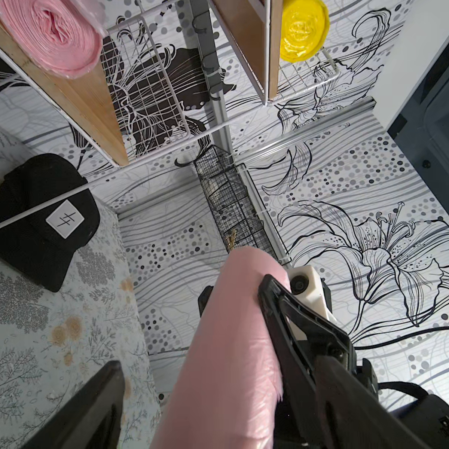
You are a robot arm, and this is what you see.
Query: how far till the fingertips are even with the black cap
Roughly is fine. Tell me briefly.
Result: Looks like 0.29 m.
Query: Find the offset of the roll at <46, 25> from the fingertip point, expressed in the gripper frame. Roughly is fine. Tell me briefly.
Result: Roughly 0.09 m left, 0.12 m up and 0.10 m forward.
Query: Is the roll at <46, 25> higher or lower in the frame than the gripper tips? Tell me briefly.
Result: The roll at <46, 25> is higher in the frame.
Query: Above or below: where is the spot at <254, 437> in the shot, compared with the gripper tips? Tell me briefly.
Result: In the shot, the spot at <254, 437> is below the gripper tips.
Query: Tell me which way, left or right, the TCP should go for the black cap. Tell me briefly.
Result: For the black cap, it's left.
